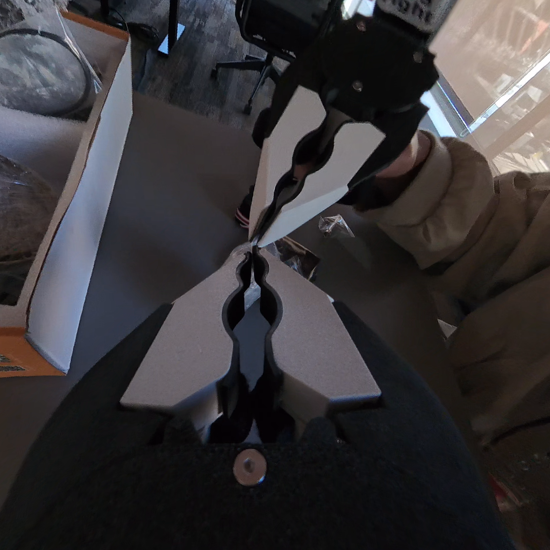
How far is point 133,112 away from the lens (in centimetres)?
34.8

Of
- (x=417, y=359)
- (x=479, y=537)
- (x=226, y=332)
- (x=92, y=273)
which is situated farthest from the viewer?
(x=417, y=359)

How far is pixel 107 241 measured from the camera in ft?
0.808

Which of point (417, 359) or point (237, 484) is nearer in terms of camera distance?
point (237, 484)

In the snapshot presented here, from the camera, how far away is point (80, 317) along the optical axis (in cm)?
20.6

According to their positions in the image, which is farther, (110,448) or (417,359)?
(417,359)

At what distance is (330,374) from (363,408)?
0.035 feet

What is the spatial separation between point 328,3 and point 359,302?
6.548 feet

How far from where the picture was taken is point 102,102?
0.739 ft

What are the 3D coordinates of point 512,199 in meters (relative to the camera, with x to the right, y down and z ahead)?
(0.303, -0.096, 0.377)

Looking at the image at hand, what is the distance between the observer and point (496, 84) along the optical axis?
205.2 cm

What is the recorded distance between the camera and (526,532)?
33.4 cm

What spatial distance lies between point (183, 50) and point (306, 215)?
2.546 meters

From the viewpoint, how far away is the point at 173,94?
167.0 cm

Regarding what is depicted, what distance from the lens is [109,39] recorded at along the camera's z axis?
0.903 ft

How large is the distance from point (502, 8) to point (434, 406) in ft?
10.545

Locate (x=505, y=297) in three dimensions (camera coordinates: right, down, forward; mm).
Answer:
(301, 31, 384)

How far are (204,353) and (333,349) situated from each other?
1.45 inches

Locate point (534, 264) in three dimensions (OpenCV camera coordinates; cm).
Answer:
(32.5, -1.1, 37.0)

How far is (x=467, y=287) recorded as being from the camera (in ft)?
1.397

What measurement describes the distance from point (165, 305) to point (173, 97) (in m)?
2.006

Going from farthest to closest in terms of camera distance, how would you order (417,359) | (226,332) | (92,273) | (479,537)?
(417,359) → (92,273) → (226,332) → (479,537)

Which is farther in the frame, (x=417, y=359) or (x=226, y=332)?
(x=417, y=359)
